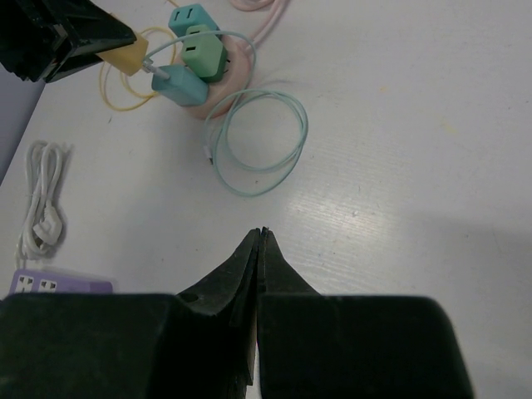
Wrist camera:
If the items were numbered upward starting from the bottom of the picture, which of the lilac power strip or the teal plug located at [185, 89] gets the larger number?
the teal plug
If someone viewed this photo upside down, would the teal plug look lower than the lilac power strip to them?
yes
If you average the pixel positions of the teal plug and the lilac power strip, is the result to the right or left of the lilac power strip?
right
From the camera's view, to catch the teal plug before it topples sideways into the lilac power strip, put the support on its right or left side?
left
